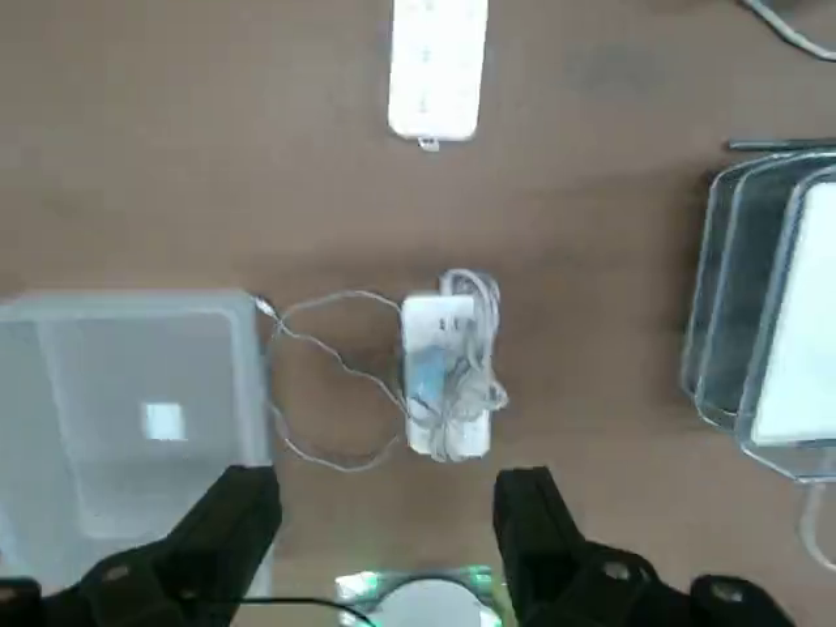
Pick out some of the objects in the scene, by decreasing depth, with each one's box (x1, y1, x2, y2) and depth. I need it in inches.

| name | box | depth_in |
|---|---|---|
| white cable | [799, 483, 836, 573] | 26.9 |
| translucent plastic bin | [0, 291, 273, 589] | 21.4 |
| white power strip | [253, 269, 508, 473] | 20.3 |
| white cable | [430, 269, 508, 461] | 20.1 |
| white power strip | [388, 0, 489, 150] | 17.4 |
| clear plastic container | [737, 166, 836, 482] | 16.9 |
| clear plastic container | [681, 152, 836, 431] | 16.9 |

